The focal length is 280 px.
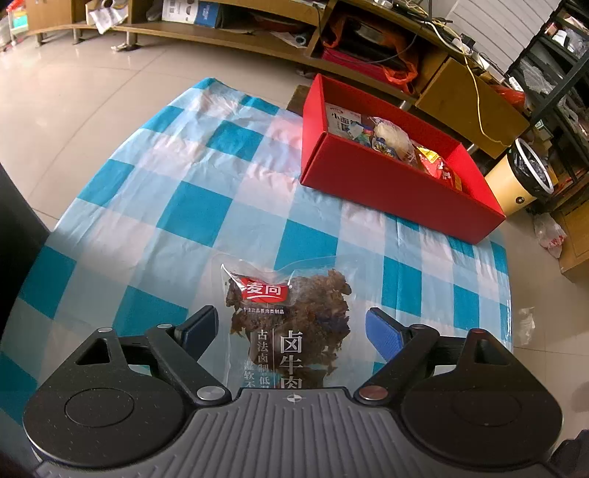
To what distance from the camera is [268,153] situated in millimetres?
303

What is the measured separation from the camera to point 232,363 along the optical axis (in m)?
0.190

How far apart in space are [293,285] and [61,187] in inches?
25.68

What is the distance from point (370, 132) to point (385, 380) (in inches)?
13.08

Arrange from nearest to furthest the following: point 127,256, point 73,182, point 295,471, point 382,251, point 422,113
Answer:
point 295,471
point 127,256
point 382,251
point 73,182
point 422,113

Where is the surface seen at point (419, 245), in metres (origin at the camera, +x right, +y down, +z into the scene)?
(0.153, -0.003, 0.313)

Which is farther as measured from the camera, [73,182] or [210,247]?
[73,182]

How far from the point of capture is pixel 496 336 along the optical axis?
0.294 metres

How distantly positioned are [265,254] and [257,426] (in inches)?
7.81

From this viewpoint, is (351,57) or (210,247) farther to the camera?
(351,57)

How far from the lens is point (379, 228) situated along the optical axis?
0.302 metres

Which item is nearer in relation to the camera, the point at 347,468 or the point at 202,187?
the point at 347,468

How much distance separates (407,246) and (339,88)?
24.9cm

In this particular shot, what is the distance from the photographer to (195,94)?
0.321 m

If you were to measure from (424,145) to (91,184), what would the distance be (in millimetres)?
487

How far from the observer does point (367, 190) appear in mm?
288

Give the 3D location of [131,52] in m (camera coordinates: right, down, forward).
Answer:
(-0.634, -0.764, 0.732)

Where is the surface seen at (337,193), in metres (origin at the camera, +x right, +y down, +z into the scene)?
(0.047, -0.060, 0.295)

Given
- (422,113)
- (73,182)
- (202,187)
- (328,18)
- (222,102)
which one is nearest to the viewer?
(202,187)

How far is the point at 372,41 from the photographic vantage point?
723mm

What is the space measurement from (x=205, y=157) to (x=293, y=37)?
2.805 feet

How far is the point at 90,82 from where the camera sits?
621 millimetres

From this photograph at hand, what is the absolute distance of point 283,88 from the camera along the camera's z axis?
0.821 metres
